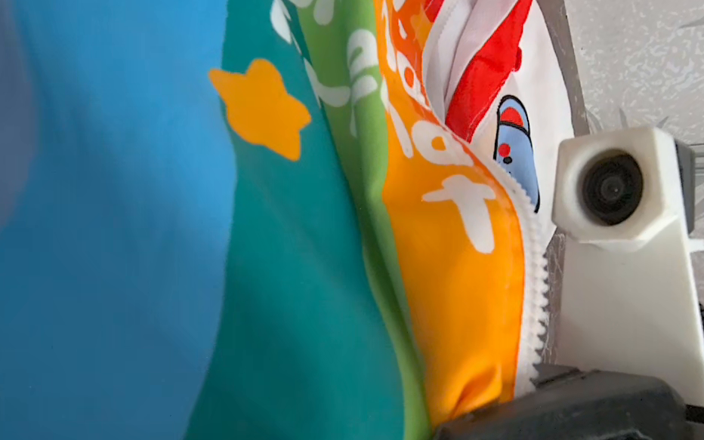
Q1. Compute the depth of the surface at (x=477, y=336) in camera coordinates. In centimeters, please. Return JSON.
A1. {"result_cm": 10.3}

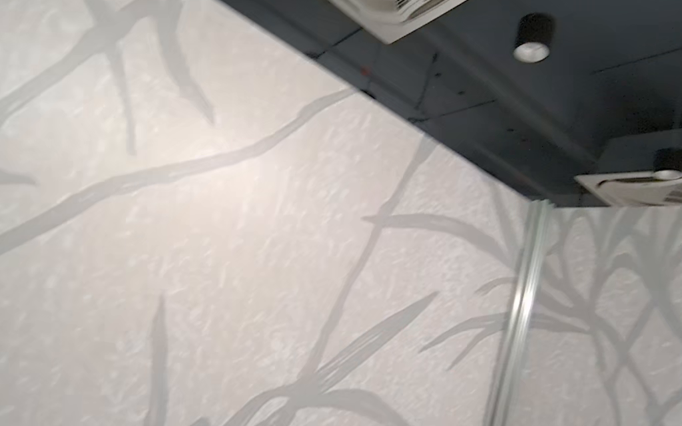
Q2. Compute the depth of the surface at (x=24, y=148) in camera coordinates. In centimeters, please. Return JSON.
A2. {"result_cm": 46.7}

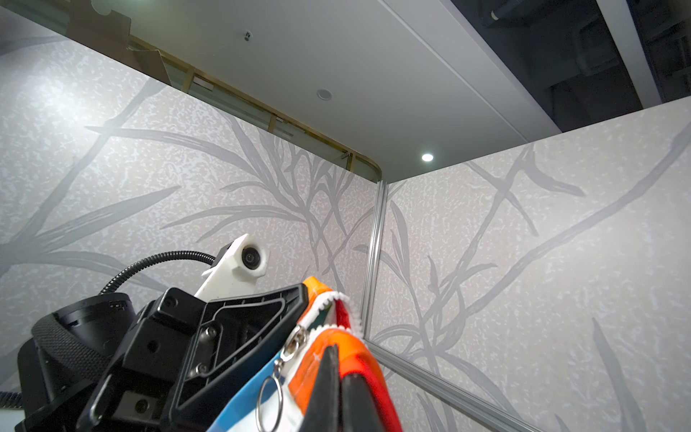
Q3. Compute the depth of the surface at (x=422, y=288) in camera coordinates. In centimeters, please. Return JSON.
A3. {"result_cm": 71.6}

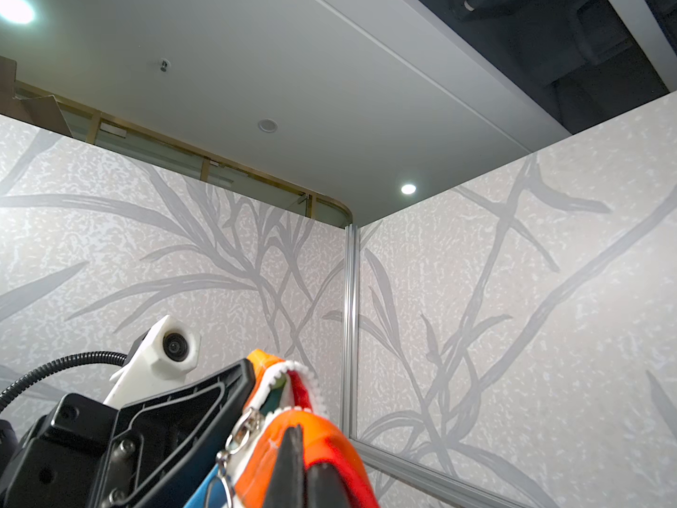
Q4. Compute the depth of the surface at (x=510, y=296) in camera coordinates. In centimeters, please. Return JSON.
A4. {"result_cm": 60.8}

